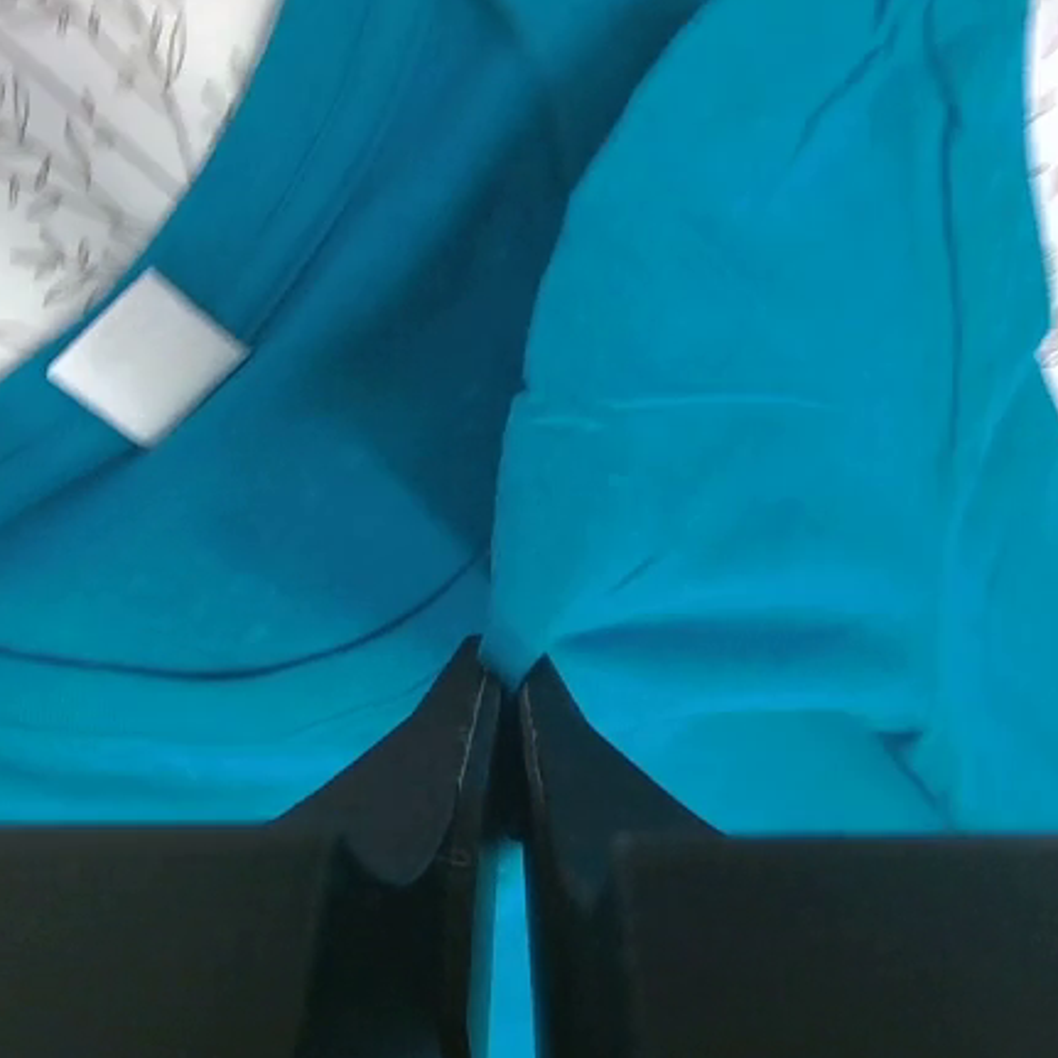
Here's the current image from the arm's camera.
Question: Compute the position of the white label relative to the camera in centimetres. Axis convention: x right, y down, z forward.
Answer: (-6.3, -3.3, 16.9)

